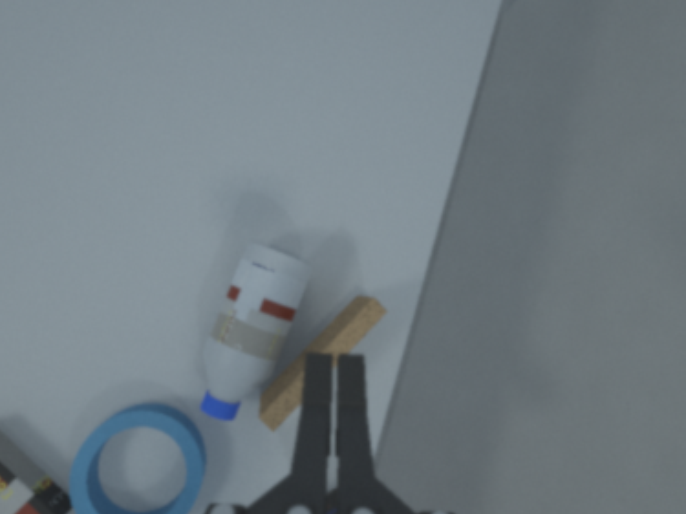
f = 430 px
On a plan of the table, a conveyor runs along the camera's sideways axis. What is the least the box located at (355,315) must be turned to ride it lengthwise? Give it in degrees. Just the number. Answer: 45
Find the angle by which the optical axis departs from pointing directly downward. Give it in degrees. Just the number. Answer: 10
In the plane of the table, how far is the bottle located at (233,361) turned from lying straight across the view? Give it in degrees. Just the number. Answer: 69
